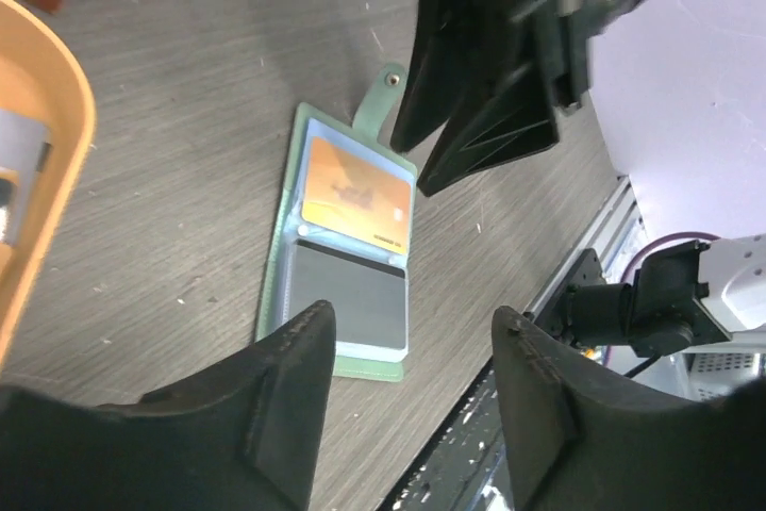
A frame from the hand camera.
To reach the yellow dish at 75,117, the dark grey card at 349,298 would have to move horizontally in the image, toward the left.
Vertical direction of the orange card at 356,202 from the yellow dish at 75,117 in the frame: down
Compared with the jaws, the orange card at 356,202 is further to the left in the image.
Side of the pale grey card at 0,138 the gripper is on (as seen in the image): right
